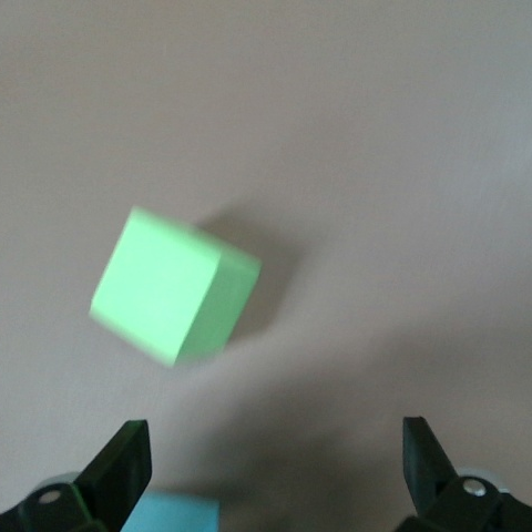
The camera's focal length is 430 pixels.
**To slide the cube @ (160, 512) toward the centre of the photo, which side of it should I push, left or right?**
Left.

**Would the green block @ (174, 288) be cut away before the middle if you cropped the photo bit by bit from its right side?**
No.

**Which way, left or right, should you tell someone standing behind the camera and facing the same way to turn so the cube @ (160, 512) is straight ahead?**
Left.

